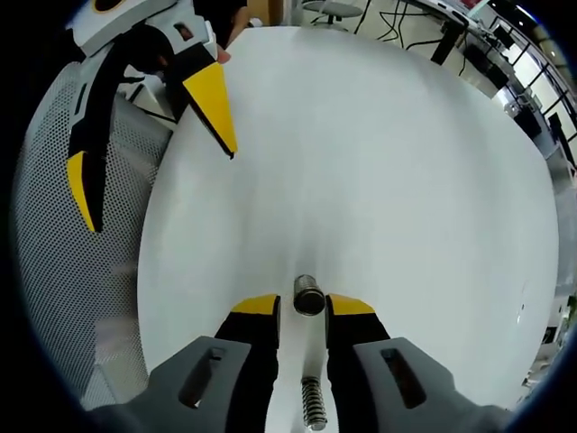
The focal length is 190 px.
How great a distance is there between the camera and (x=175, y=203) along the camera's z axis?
0.152 m

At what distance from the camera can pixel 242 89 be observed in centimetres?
18.4

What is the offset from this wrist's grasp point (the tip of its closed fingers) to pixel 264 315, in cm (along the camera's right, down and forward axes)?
(-1.9, -1.4, -4.5)

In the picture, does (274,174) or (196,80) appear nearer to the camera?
(196,80)

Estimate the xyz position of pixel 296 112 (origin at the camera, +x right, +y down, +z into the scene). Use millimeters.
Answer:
(0, -103, 174)

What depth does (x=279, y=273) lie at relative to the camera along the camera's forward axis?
0.454 ft

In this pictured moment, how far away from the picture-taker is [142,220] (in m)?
0.159

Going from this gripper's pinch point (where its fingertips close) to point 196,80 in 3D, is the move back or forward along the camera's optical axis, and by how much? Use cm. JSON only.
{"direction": "back", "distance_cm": 6.0}

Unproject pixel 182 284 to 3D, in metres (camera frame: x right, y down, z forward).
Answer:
(-0.096, 0.060, 0.134)

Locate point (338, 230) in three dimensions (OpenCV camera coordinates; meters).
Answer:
(0.033, 0.013, 0.146)

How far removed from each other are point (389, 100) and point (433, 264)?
0.627 feet

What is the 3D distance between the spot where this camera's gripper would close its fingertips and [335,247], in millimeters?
48

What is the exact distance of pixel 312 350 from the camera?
12.3cm

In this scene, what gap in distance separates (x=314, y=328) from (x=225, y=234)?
102 mm

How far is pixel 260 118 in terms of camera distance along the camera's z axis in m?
0.172

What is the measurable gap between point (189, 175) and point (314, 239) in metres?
0.127

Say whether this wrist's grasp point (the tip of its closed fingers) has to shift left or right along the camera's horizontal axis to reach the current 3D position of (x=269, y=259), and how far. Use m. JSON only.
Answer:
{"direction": "left", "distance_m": 0.024}

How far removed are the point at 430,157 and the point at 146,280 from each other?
0.318 m

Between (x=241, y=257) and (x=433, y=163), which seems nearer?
(x=241, y=257)

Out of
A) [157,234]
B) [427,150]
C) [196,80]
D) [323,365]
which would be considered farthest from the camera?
[427,150]

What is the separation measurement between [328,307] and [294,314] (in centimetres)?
5.3

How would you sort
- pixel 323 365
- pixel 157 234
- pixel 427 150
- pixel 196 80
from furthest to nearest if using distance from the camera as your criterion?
pixel 427 150 → pixel 157 234 → pixel 323 365 → pixel 196 80

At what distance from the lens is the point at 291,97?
0.180m

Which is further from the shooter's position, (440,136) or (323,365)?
(440,136)

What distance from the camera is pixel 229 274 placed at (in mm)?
138

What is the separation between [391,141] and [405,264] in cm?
12.1

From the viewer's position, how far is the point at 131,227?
149 mm
